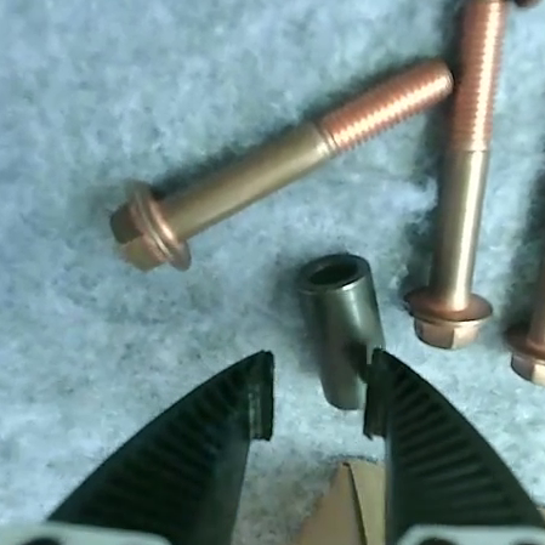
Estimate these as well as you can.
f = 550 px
Actual length of the dark sleeve, please.
Answer:
3.8 cm.
Jaw opening for the dark sleeve?
Answer:
1.7 cm.
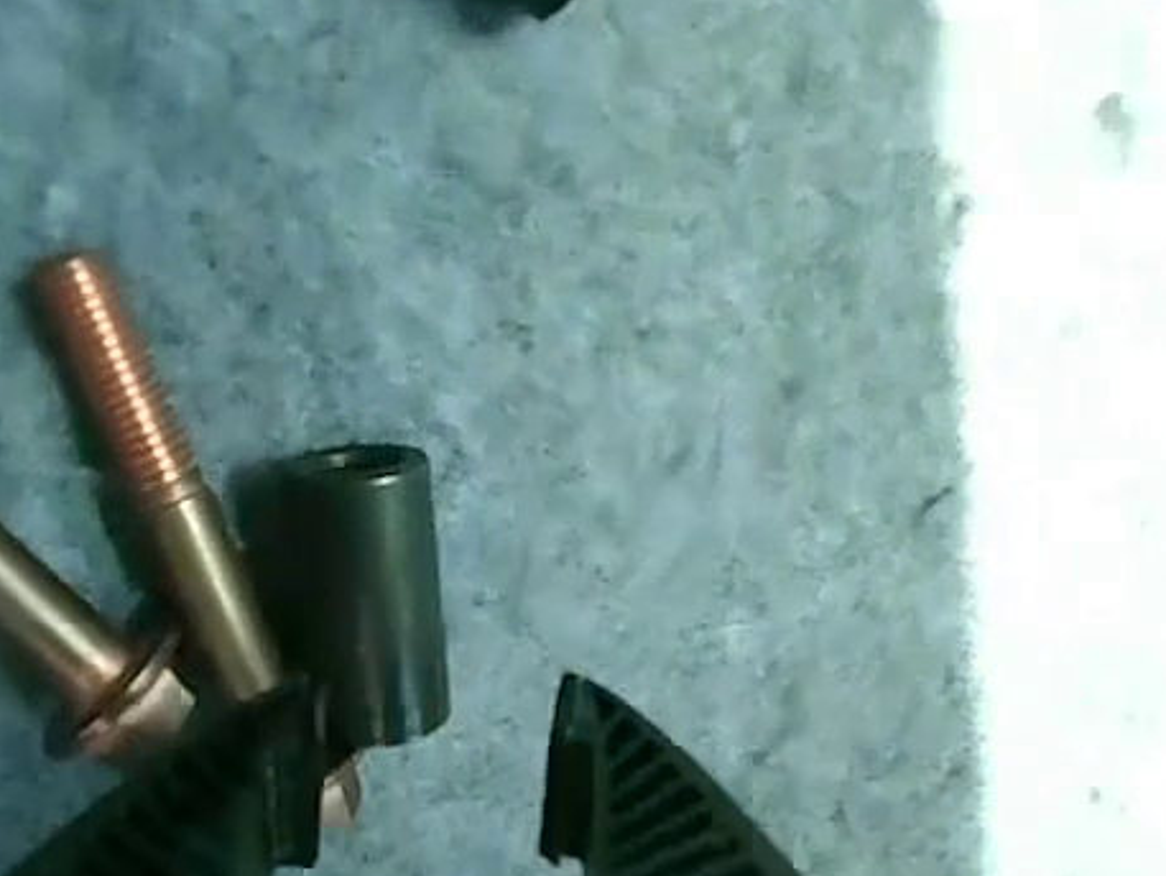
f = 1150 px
Actual length of the black sleeve, please.
Answer:
3.6 cm.
Jaw opening for the black sleeve?
Answer:
2.2 cm.
